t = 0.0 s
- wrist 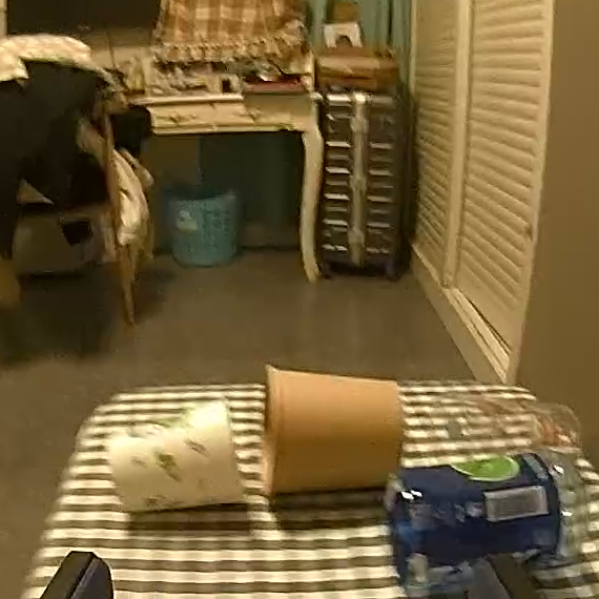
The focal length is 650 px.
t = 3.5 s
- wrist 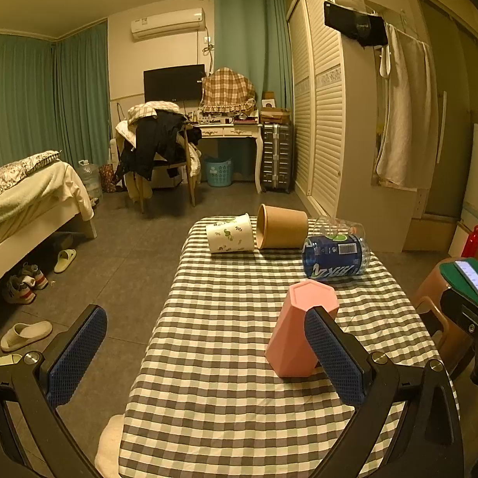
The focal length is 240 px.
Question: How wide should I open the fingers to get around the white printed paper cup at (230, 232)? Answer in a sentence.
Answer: From the image, the width of the white printed paper cup at (230, 232) is estimated at 6 cm.

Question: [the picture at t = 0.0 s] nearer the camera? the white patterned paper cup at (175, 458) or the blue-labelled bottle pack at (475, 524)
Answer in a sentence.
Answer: Between the white patterned paper cup at (175, 458) and the blue-labelled bottle pack at (475, 524), the lens is nearest to the blue-labelled bottle pack.

